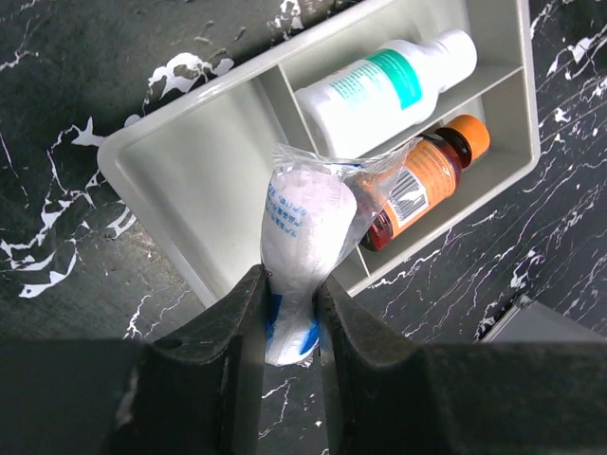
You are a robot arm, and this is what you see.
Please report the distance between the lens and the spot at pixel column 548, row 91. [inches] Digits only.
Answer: 11.1
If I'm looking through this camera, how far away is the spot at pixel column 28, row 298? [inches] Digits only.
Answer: 7.4
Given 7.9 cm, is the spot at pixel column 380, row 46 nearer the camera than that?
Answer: no
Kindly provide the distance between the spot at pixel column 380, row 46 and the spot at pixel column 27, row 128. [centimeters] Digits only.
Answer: 17.3
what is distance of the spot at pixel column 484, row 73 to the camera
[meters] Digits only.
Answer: 0.229
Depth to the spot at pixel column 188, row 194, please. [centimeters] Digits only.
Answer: 20.0
